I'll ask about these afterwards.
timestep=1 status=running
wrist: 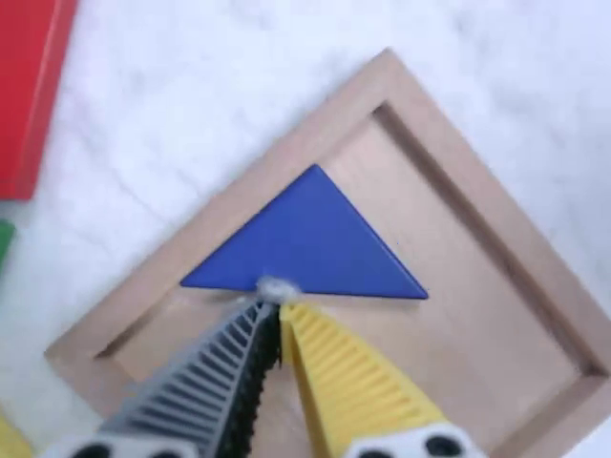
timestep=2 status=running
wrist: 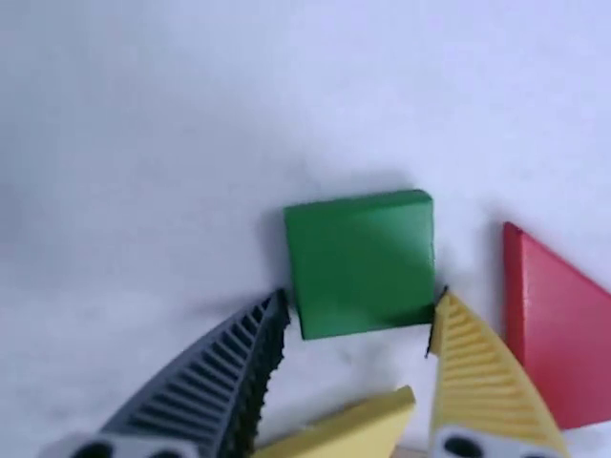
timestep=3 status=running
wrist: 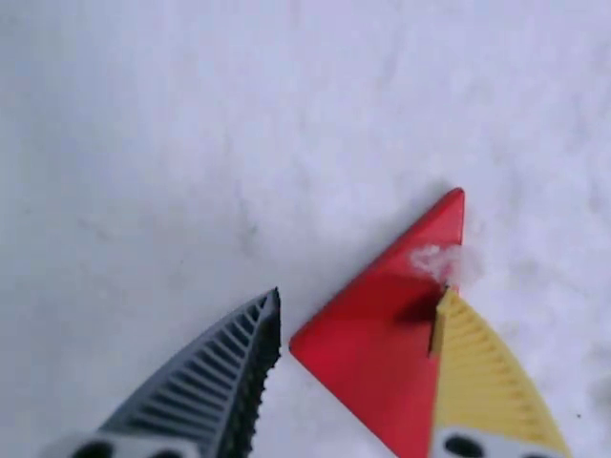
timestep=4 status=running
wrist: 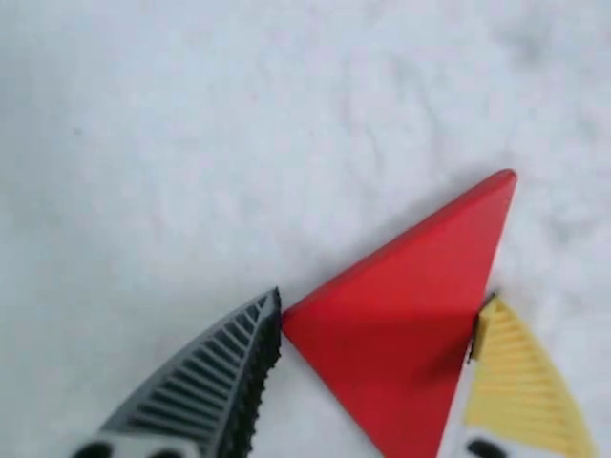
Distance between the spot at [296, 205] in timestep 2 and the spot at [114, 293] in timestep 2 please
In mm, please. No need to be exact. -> 54 mm
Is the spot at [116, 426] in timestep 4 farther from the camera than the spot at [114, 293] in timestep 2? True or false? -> false
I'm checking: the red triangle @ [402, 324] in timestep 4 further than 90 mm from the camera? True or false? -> true
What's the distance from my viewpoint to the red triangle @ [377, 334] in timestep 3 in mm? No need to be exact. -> 127 mm
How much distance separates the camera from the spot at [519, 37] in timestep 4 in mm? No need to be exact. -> 97 mm
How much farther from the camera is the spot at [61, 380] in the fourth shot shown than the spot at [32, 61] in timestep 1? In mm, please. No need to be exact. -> 28 mm
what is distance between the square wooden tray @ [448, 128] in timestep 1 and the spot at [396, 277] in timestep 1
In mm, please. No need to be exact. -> 42 mm
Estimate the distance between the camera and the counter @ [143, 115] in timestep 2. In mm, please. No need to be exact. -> 100 mm
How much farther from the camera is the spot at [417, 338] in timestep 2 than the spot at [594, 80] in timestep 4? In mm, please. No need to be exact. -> 25 mm
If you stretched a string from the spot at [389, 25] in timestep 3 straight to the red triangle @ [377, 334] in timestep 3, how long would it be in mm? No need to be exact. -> 88 mm
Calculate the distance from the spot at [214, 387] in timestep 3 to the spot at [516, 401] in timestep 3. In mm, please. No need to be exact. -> 61 mm
